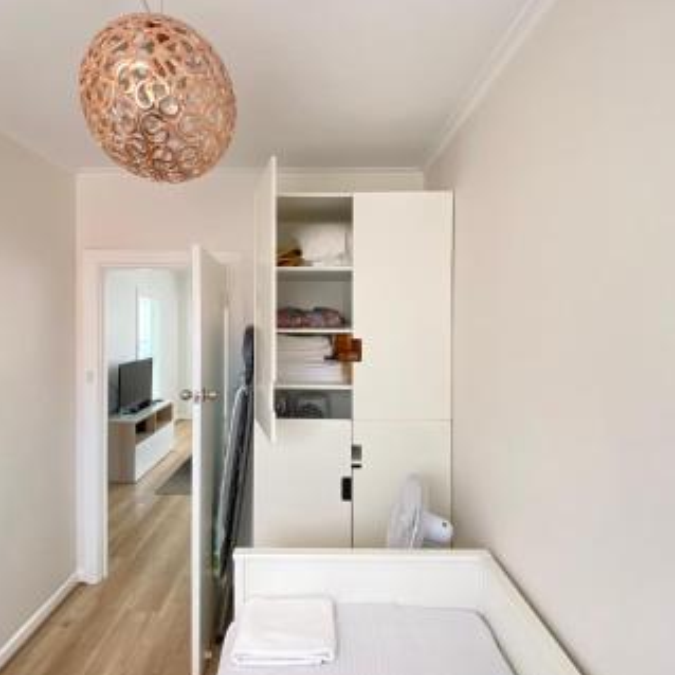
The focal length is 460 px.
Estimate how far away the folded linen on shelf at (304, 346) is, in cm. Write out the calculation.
Edge pixels: (277, 347), (332, 348)
Physical span ≈ 25.8 cm
Apparent span = √((332 − 277)² + (348 − 347)²) = 55 px
Depth = focal length × physical span / apparent span = 460 × 25.8 / 55 = 215.8 cm
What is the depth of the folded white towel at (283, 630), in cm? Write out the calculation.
Edge pixels: (235, 631), (336, 629)
Physical span ≈ 28.1 cm
Apparent span = √((336 − 235)² + (631 − 629)²) = 101 px
Depth = focal length × physical span / apparent span = 460 × 28.1 / 101 = 128.0 cm
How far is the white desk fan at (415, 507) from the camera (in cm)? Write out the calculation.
Edge pixels: (416, 475), (416, 548)
Physical span ≈ 27.2 cm
Apparent span = 548 − 475 = 73 px
Depth = focal length × physical span / apparent span = 460 × 27.2 / 73 = 171.4 cm
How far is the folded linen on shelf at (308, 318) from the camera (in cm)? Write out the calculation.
Edge pixels: (277, 318), (347, 318)
Physical span ≈ 32.9 cm
Apparent span = 347 − 277 = 70 px
Depth = focal length × physical span / apparent span = 460 × 32.9 / 70 = 216.2 cm
